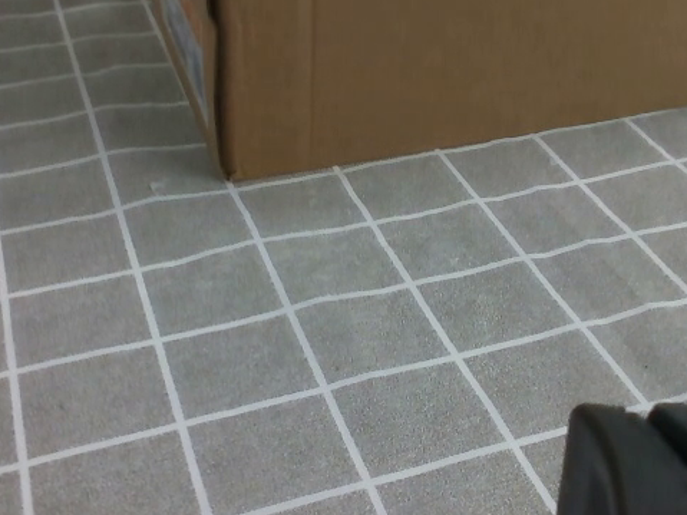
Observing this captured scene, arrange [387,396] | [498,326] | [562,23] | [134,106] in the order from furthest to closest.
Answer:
[134,106] > [562,23] > [498,326] > [387,396]

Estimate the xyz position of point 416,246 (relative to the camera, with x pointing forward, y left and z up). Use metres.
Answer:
(0.349, -0.029, 0.005)

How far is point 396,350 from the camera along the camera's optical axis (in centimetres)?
30.5

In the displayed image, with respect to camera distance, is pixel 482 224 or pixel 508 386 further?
pixel 482 224

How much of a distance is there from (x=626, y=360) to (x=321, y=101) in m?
0.159

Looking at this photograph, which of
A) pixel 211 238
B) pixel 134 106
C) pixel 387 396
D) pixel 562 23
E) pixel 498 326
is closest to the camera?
pixel 387 396

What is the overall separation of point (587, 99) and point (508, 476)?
216 mm

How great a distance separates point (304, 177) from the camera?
383 millimetres

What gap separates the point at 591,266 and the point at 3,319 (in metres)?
0.222

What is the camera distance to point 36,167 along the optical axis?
0.381m

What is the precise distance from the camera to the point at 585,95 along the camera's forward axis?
1.361ft

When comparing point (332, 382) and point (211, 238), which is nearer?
point (332, 382)

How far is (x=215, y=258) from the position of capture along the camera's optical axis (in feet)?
1.111

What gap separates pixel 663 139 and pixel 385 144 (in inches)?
5.17

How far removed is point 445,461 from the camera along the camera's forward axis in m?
0.270

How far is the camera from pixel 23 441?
26.8 centimetres

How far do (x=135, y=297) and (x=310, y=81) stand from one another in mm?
114

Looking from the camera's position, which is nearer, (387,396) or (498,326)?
(387,396)

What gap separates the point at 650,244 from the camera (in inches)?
14.02

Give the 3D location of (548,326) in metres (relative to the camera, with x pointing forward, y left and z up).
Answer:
(0.317, -0.074, -0.025)

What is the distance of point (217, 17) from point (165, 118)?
94 mm

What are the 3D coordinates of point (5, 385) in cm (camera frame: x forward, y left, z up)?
(28.5, 11.3, -4.3)

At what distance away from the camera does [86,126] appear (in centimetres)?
40.7
